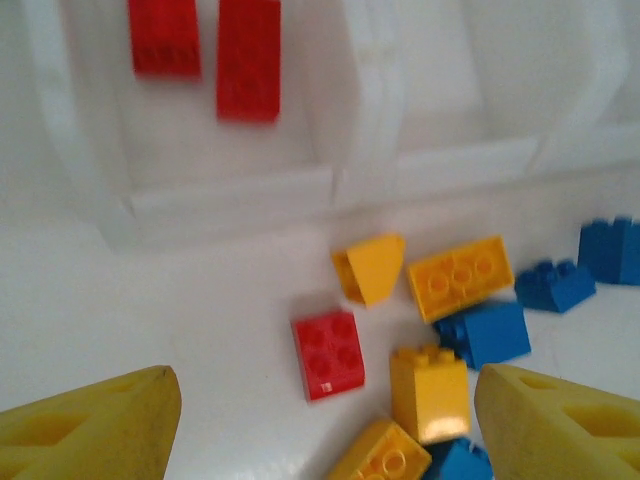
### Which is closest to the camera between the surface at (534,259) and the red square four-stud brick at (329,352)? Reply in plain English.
Between the surface at (534,259) and the red square four-stud brick at (329,352), the lens is nearest to the red square four-stud brick at (329,352).

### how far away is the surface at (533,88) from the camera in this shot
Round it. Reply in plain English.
From the lens, the surface at (533,88) is about 22 centimeters away.

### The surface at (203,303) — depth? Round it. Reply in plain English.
From where the picture was taken, the surface at (203,303) is about 21 centimeters away.

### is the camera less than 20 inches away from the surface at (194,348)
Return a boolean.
true

